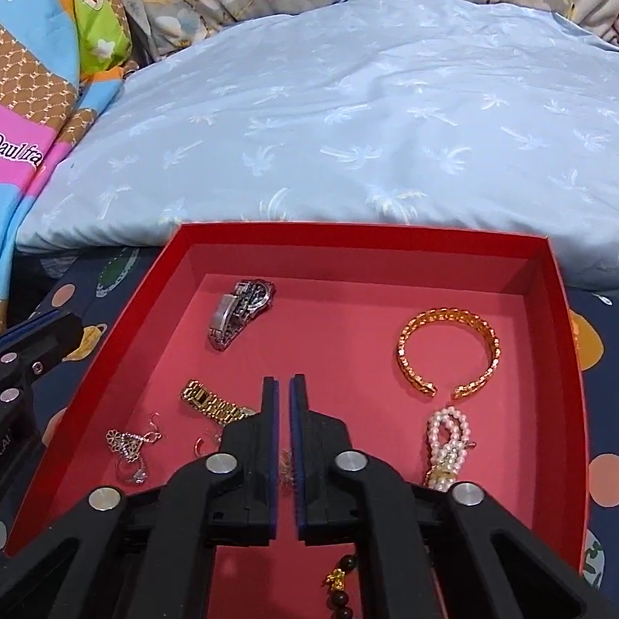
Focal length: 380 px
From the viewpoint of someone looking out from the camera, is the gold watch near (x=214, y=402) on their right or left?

left

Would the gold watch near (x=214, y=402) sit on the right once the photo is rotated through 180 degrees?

yes

